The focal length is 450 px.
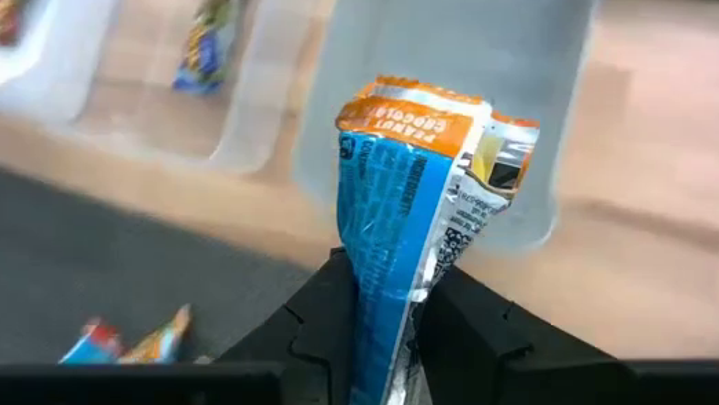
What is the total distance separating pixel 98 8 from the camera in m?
0.348

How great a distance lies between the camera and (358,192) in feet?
0.270

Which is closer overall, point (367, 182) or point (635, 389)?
point (635, 389)

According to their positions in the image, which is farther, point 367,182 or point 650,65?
point 650,65

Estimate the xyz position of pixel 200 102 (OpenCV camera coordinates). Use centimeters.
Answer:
(-12.5, -7.8, 34.7)

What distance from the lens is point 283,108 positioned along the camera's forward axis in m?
0.333

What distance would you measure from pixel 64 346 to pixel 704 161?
472 millimetres

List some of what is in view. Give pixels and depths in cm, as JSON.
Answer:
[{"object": "blue-and-orange bar", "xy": [415, 186], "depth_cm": 7.8}, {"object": "empty bin", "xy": [464, 33], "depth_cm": 30.7}]

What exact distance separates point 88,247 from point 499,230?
31.5cm

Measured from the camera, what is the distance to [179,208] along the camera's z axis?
1.122 ft

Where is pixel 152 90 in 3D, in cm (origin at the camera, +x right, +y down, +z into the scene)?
(-16.8, -9.1, 35.7)

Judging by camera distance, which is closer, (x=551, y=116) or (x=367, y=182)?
(x=367, y=182)

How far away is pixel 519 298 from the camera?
288 mm

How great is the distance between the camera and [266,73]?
1.109 feet

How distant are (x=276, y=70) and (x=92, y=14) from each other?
155mm

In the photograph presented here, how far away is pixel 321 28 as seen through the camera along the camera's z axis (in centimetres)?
33.2

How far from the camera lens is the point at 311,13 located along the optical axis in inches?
13.19

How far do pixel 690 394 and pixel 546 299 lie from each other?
27.0 cm
